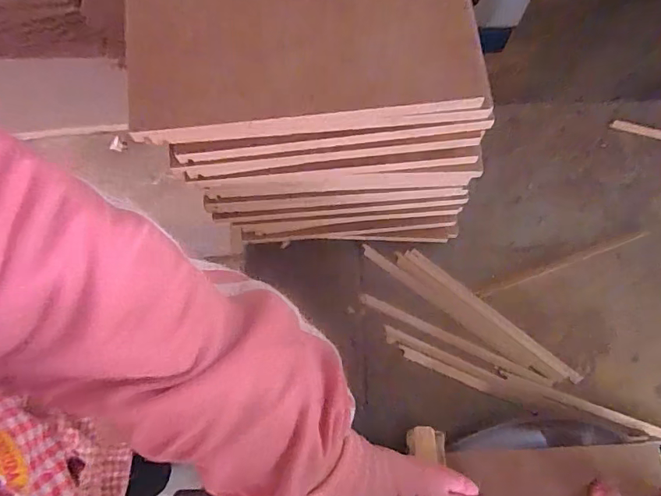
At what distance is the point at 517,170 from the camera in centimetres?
47.2

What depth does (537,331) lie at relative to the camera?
0.430 m

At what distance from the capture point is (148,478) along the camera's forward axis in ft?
3.470

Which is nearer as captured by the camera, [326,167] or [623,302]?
[326,167]

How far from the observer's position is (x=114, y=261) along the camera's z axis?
0.223 metres

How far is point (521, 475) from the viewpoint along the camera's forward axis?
1.282ft

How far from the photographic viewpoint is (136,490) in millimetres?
1043

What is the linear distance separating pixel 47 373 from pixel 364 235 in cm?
28.8

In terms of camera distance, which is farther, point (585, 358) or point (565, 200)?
point (565, 200)

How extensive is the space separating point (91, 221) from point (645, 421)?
46.9cm

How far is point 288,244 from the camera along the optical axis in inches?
17.81

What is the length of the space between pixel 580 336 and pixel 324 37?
34.7 cm

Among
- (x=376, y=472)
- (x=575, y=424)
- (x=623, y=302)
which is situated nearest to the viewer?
(x=376, y=472)

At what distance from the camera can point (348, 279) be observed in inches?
17.83

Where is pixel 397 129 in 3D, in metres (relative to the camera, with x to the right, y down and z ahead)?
(0.042, -0.073, 0.294)

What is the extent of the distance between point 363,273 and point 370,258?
0.016 m

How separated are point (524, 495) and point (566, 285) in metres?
0.199

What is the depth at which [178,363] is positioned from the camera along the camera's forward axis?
24.1 cm

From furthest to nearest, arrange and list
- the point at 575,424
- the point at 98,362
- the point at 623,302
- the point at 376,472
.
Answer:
the point at 623,302 → the point at 575,424 → the point at 376,472 → the point at 98,362

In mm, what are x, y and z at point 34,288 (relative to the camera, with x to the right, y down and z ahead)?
(-123, 17, 201)

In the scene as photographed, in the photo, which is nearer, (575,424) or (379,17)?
(379,17)

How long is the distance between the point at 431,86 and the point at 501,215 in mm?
229

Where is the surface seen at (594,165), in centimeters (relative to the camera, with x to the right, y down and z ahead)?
(27.8, -8.6, 48.0)
